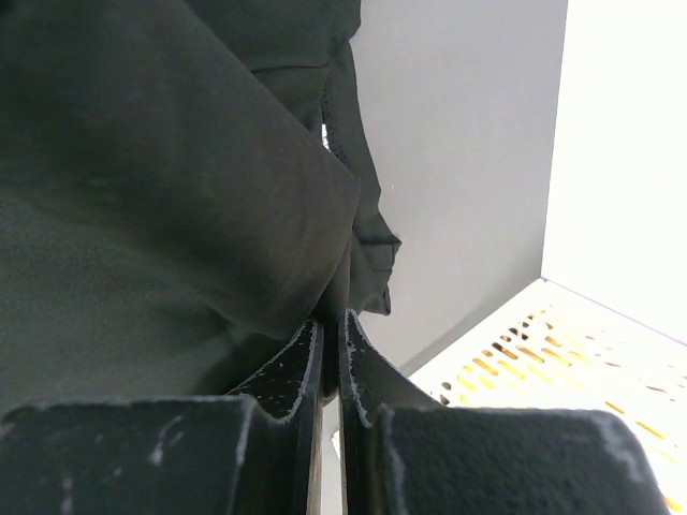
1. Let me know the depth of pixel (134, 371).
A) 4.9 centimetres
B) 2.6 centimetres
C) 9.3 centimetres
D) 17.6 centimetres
D
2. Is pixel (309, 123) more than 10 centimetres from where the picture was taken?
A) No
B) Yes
B
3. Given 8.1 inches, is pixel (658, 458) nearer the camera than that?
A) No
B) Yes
A
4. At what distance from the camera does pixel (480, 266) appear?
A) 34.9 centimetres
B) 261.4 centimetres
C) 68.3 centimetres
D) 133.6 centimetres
A
